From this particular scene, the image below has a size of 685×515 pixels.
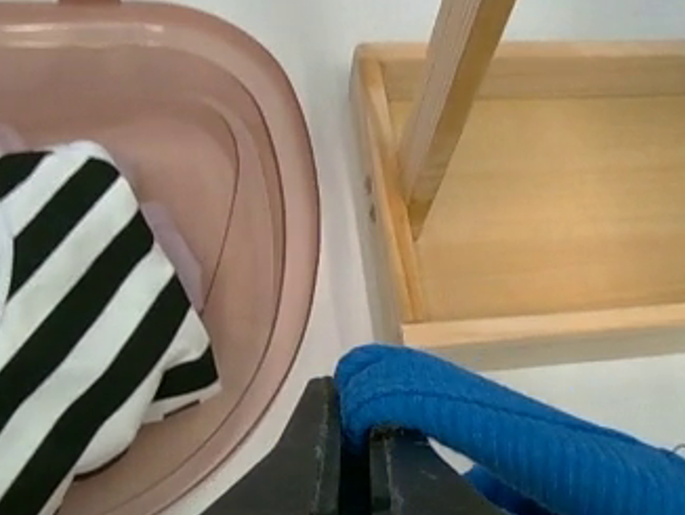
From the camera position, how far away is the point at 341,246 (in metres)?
0.568

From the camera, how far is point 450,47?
410 mm

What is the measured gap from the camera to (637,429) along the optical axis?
1.706 ft

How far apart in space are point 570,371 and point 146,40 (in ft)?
1.128

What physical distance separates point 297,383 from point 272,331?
0.093 metres

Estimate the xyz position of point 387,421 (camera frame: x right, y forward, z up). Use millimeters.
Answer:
(7, 117, -24)

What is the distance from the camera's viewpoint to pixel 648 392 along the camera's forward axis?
53.5cm

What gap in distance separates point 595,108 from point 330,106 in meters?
0.209

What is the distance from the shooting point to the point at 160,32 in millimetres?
517

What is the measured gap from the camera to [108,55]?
52.2 centimetres

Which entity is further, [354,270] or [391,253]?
[354,270]

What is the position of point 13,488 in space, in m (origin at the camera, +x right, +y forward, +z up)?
(-0.157, 0.390, -0.111)

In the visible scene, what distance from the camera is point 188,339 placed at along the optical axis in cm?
44.4

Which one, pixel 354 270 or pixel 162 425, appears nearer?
pixel 162 425

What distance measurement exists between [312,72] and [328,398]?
0.536 meters

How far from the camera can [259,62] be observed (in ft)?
1.660

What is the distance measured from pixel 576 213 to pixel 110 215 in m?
0.333

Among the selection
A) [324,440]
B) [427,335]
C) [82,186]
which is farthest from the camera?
[427,335]

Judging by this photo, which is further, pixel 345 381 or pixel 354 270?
pixel 354 270

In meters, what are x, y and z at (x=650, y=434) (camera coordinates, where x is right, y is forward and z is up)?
(0.200, 0.519, -0.115)

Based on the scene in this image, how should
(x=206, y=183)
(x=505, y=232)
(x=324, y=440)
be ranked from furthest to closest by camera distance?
1. (x=505, y=232)
2. (x=206, y=183)
3. (x=324, y=440)

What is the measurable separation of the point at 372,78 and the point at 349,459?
0.487 metres

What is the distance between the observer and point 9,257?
1.325 feet
